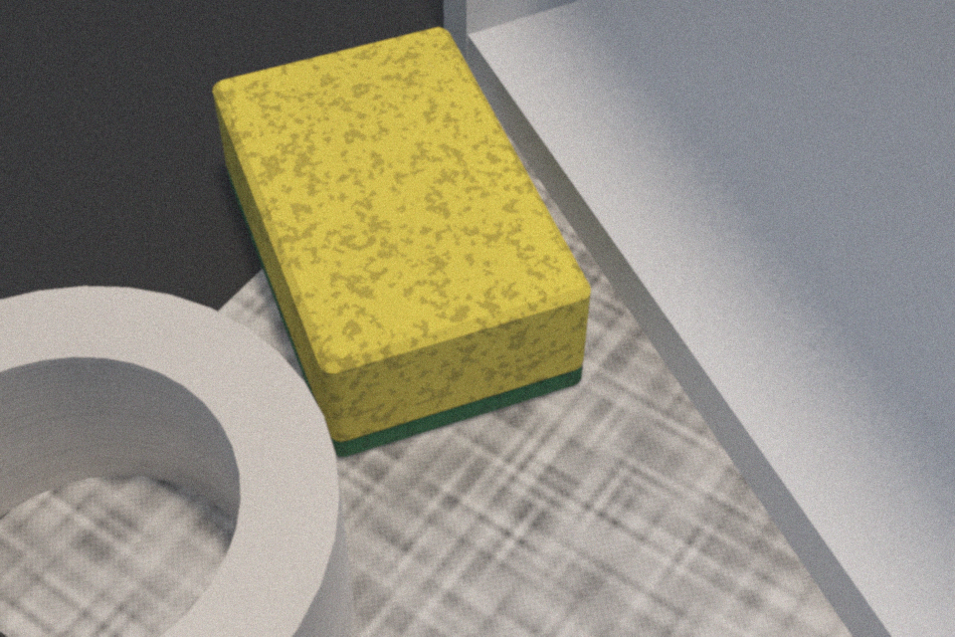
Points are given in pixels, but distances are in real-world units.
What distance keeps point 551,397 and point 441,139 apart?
72mm

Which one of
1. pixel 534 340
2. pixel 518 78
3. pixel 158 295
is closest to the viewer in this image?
pixel 158 295

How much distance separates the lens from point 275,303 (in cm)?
38.7

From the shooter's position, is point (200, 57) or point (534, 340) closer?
point (534, 340)

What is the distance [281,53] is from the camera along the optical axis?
0.448 metres

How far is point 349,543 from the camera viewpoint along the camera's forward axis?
0.342 meters

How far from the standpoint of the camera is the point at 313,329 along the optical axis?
0.334 m

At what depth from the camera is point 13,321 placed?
321 millimetres

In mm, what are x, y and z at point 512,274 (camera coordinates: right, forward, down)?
(8, 344, -10)

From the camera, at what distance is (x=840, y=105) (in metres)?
0.411

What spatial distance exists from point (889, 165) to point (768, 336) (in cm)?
7.2

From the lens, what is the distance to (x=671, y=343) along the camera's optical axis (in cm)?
36.6

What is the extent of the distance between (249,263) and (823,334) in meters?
0.153

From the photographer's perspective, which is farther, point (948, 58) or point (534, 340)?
point (948, 58)

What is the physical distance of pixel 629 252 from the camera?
1.236ft

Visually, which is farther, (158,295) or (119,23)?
(119,23)

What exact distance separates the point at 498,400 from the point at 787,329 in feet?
0.242

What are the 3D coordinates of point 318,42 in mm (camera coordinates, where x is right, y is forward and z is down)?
(-49, 452, -86)

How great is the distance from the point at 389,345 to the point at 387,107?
7.8 centimetres

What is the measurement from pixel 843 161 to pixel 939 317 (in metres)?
0.056

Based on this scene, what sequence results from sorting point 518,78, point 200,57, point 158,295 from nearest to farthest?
1. point 158,295
2. point 518,78
3. point 200,57

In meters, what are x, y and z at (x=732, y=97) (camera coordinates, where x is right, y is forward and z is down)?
(0.073, 0.413, -0.063)

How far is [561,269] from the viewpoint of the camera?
0.345 m
